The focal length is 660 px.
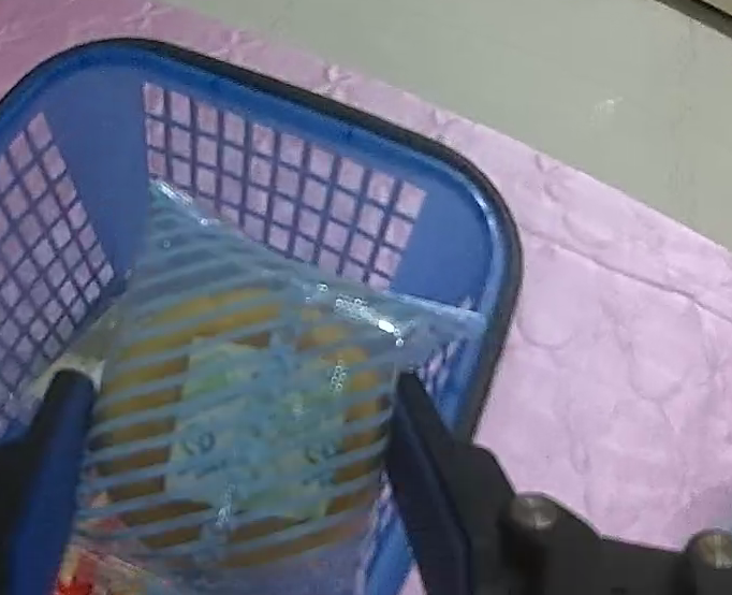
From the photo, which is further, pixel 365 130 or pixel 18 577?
pixel 365 130

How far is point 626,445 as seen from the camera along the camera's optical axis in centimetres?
30.8

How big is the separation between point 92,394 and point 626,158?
1.062 meters

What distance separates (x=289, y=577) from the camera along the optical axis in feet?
0.319

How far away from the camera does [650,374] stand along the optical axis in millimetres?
329

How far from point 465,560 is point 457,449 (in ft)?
0.073

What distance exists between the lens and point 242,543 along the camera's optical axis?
0.317ft

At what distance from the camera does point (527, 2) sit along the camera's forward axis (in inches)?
45.91

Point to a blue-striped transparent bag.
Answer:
(255, 421)

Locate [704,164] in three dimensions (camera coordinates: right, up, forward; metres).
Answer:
(0.616, 0.211, 1.050)

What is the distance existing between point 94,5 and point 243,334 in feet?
1.278

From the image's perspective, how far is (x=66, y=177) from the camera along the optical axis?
0.759 feet

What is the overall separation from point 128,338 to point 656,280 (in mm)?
326

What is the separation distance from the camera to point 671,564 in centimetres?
7.8

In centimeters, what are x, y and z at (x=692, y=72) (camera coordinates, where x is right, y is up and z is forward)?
(68.3, 42.0, 116.1)

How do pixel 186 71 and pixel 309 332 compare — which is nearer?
pixel 309 332

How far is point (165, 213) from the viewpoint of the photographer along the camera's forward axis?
0.117 meters

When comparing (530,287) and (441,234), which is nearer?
(441,234)
